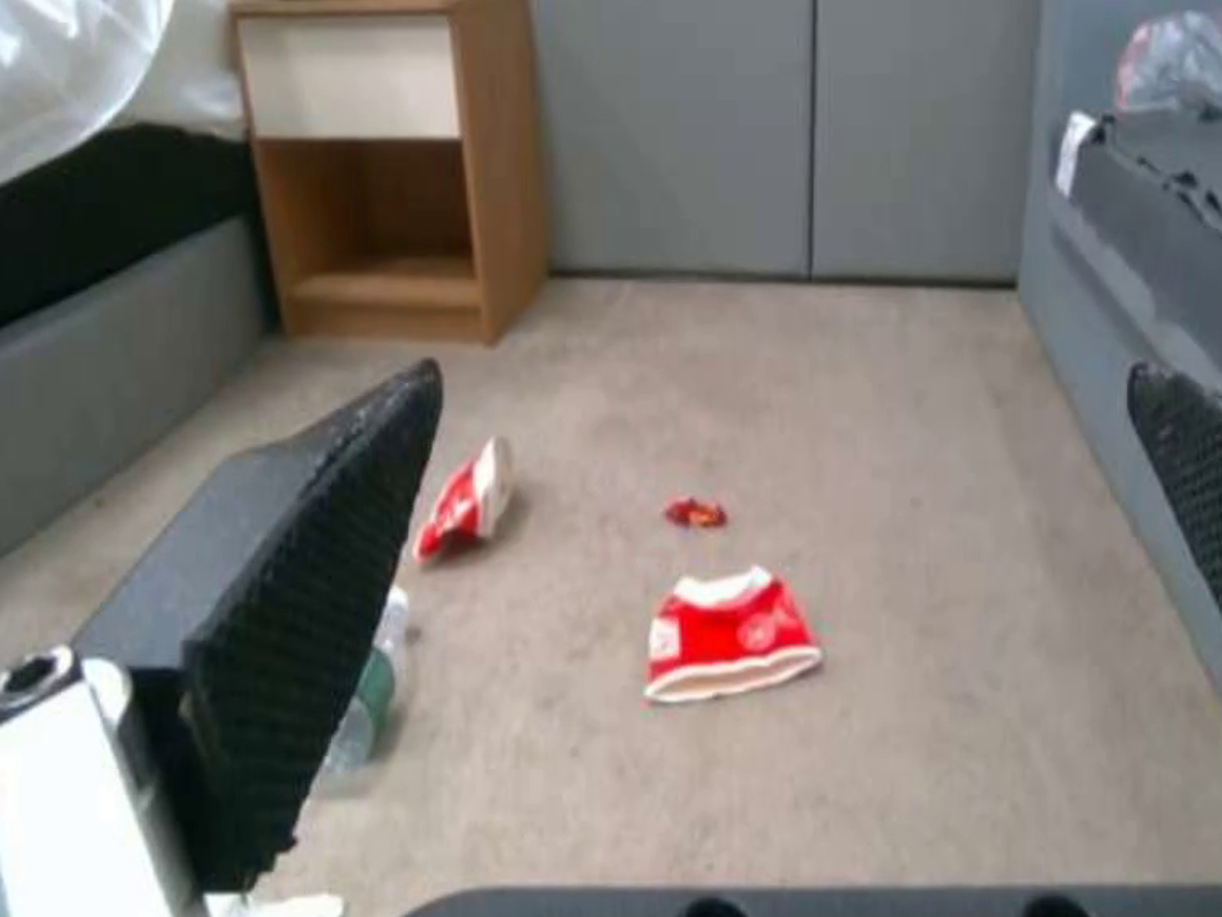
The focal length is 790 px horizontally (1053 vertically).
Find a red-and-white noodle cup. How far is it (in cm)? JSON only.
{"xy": [730, 629], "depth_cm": 75.4}
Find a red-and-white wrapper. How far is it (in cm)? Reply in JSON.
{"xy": [468, 497], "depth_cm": 90.4}
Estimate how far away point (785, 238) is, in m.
1.636
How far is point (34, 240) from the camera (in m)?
0.940
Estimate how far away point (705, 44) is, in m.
1.523
